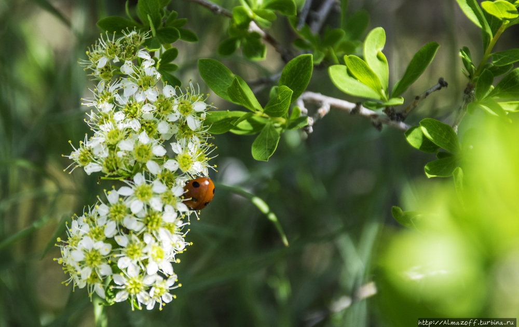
the white flower cluster max extent: 1.7 in.
true width of the white flower cluster: 0.8 in.
the white flower cluster distance from lens: 2.8 in.
